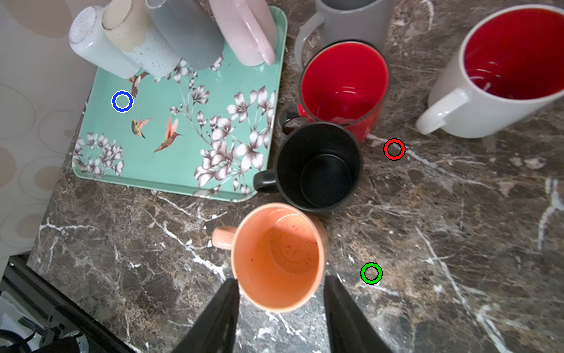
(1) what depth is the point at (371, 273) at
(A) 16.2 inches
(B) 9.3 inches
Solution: (B) 9.3 inches
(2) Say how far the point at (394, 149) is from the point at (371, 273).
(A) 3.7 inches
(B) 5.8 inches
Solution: (B) 5.8 inches
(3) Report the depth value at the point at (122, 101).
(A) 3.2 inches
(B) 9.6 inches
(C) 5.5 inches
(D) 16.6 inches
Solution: (D) 16.6 inches
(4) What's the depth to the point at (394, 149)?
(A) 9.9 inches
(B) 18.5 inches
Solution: (A) 9.9 inches
